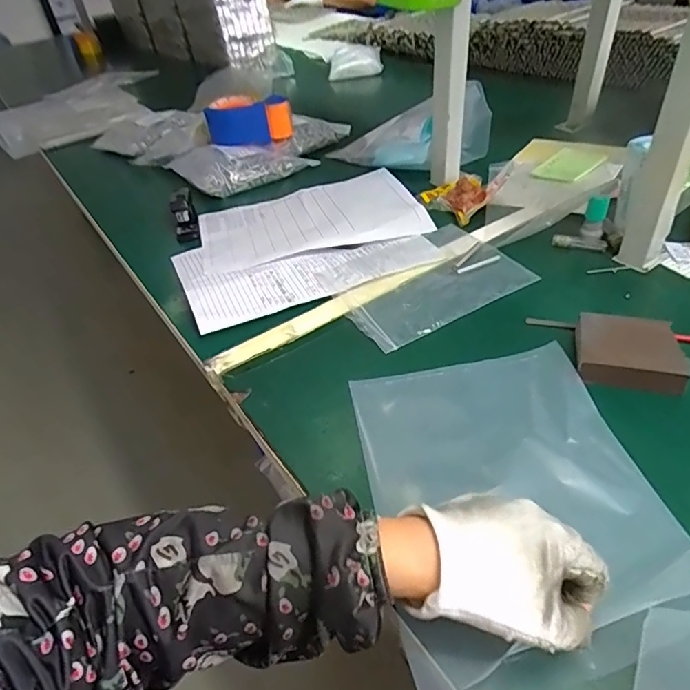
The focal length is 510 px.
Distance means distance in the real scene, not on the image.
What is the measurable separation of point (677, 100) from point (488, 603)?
1.521 feet

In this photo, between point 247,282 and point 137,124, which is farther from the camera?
point 137,124

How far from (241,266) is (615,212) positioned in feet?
1.499

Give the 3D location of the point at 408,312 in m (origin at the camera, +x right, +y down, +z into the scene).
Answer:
(0.066, -0.034, 0.538)

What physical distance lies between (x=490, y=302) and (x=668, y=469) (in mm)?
224

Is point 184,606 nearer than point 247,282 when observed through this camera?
Yes

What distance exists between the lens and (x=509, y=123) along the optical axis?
1.271 m

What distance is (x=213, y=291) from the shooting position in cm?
57.7

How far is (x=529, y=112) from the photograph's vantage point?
1.252m

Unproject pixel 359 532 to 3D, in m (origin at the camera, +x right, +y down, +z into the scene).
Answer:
(0.007, 0.094, 0.259)

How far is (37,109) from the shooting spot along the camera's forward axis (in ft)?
4.664

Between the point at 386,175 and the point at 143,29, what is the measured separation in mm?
1671

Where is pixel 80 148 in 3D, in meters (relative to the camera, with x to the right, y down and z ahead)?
(-0.582, -0.433, 1.134)

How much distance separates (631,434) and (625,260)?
0.252 m

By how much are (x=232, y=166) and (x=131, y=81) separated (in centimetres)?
121.0

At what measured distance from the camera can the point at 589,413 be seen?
0.418m

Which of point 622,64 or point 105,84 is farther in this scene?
point 105,84

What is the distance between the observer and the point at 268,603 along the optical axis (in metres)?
0.253

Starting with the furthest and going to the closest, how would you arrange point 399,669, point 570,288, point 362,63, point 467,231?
point 362,63 → point 399,669 → point 467,231 → point 570,288

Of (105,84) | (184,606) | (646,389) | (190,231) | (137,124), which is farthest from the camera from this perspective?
(105,84)

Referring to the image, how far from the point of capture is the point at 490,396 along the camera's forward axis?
0.441 metres

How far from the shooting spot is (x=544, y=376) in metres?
0.449

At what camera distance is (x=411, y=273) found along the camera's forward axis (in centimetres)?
59.2
